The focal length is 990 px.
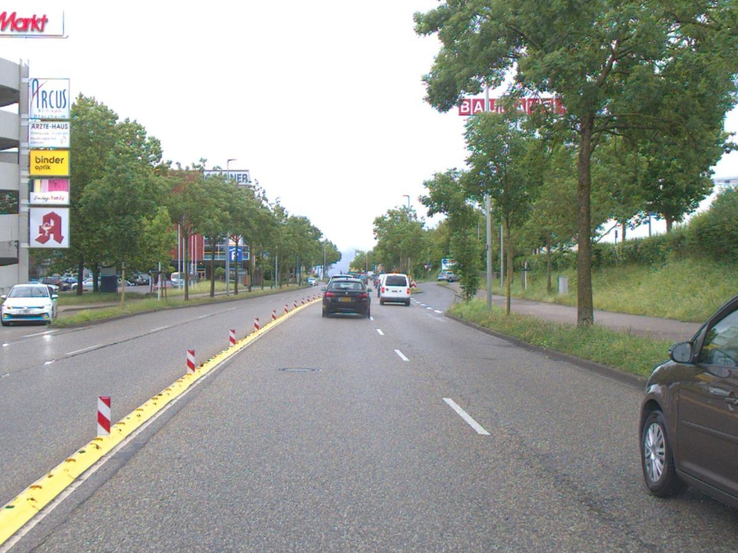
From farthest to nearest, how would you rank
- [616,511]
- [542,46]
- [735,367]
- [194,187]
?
[194,187] > [542,46] > [616,511] > [735,367]

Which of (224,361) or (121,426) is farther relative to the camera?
(224,361)

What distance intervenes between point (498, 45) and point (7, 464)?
15.8m

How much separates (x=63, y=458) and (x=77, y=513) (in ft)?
6.98

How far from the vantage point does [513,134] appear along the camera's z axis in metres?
31.1

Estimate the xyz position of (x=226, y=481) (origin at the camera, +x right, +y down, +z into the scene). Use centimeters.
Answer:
(-108, 148, 749)

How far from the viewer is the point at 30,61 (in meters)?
59.2

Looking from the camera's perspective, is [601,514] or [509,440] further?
[509,440]

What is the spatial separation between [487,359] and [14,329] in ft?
61.1

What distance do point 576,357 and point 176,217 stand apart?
44120 millimetres

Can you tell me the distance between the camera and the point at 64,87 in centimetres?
5941

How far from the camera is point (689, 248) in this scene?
4597 centimetres

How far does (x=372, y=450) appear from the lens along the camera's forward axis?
8842 millimetres

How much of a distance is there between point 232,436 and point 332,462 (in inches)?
62.6

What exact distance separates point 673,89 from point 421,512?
18347 mm

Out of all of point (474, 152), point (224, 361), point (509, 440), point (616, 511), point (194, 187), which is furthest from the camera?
point (194, 187)

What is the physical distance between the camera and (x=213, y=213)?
6024 cm

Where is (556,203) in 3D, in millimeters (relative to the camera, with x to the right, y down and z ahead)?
(10040, -3754, 53636)

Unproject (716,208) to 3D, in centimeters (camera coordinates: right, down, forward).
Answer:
(1290, -241, 3736)

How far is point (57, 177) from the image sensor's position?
64.3m

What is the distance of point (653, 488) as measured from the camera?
7.61m

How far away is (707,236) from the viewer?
4108 centimetres

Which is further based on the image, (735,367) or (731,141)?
(731,141)
